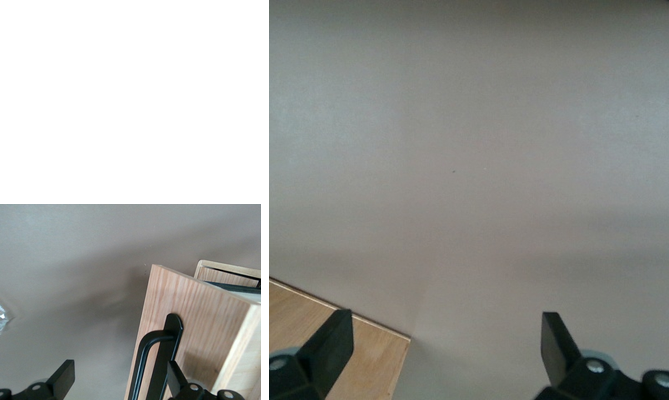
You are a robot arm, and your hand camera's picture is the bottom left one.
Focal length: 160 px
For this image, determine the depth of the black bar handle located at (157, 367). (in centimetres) roughly 19.0 cm
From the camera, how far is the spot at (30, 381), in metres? roughly 0.401 m
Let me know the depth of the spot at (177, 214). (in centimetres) roughly 36.3 cm
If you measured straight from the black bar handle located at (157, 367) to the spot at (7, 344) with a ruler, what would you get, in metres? roughly 0.343 m
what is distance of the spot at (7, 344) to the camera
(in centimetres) roughly 34.8 cm
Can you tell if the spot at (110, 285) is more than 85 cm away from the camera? no
